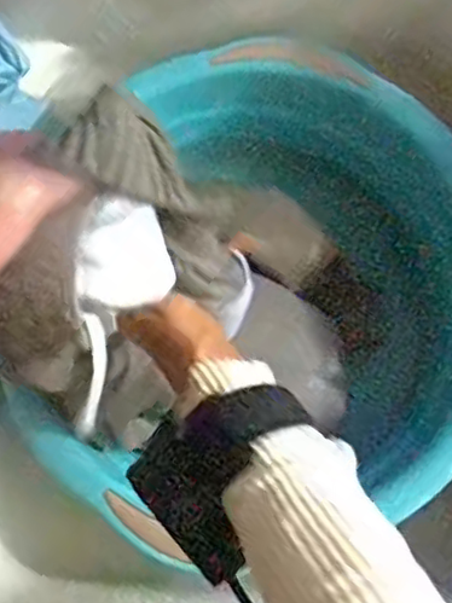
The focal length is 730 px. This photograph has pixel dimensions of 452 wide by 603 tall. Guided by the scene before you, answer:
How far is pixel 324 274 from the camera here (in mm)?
624

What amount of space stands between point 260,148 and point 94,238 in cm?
38.7

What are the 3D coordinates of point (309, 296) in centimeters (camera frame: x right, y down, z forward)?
(7.1, -0.5, 62.8)

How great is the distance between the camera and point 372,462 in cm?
55.7

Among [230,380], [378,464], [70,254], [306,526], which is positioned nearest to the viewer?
[70,254]

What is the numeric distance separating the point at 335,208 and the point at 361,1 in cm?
17.0

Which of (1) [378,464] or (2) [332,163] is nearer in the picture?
(1) [378,464]

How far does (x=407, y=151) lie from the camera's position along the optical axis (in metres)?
0.589

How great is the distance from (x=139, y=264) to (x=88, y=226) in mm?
31

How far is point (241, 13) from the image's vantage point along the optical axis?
0.610m

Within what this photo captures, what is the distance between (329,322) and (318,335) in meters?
0.014

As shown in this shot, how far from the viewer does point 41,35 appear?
2.044 ft

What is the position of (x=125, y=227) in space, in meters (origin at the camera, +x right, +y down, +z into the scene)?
(-0.037, -0.027, 0.267)

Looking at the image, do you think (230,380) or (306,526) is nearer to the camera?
(306,526)

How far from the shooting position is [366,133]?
598 millimetres

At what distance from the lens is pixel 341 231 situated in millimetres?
619

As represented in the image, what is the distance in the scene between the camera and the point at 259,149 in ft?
2.049

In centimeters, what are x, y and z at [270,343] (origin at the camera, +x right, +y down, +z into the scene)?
(3.8, 3.6, 63.6)

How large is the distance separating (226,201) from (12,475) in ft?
0.938

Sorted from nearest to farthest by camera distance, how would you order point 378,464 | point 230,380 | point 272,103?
point 230,380, point 378,464, point 272,103

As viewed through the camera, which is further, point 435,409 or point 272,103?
point 272,103

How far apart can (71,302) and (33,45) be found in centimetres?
44.6

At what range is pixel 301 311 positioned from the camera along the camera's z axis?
630 mm
